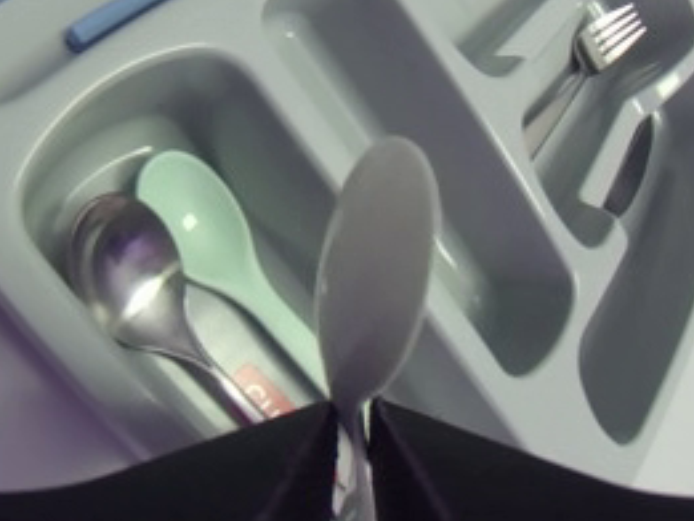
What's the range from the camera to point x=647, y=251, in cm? 27
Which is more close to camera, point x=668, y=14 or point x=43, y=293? point x=43, y=293
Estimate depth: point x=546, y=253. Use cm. 18
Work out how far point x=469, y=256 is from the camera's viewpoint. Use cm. 19
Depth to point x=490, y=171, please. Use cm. 17
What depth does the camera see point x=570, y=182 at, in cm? 23
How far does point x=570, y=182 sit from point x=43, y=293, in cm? 20
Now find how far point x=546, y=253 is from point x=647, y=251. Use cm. 12
